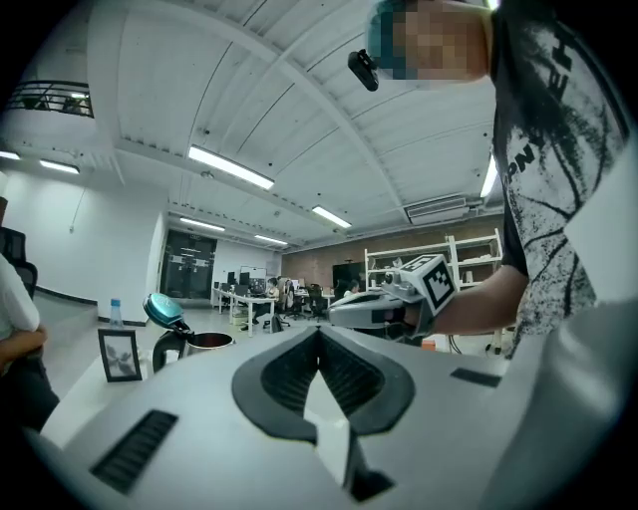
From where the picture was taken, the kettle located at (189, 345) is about 0.19 m away.
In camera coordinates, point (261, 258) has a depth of 5.15 m.
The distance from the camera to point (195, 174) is 1.89 m.
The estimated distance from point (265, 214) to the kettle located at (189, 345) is 4.09 m.
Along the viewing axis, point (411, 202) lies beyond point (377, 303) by 2.81 m.
